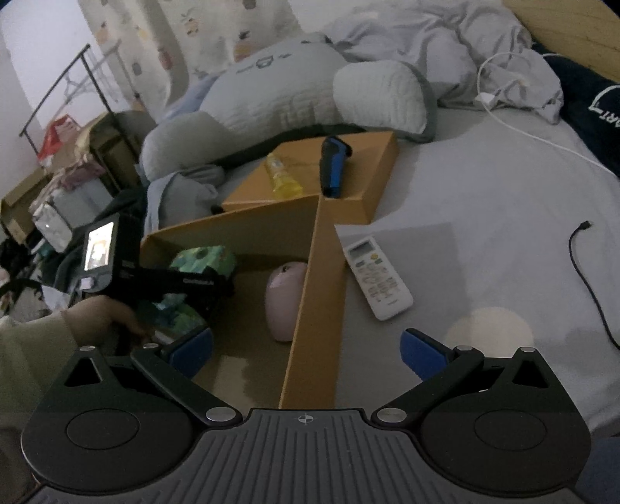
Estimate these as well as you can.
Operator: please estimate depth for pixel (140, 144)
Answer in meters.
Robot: 1.41 m
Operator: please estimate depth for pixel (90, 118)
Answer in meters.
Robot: 1.34 m
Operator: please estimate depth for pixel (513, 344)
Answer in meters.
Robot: 0.22 m
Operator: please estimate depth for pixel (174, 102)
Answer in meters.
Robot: 1.24 m
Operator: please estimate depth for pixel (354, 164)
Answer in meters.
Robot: 0.47 m
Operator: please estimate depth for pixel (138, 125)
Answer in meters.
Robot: 1.37 m
